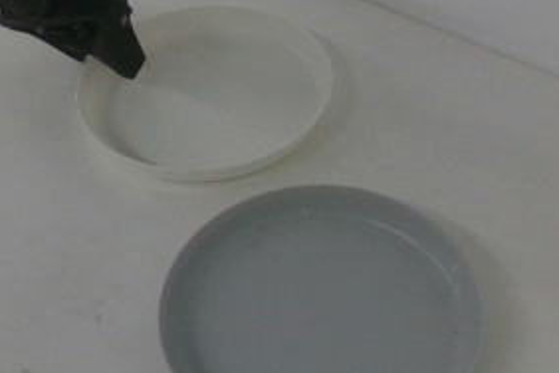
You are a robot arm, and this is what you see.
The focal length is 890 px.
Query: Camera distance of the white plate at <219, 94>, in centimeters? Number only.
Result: 67.3
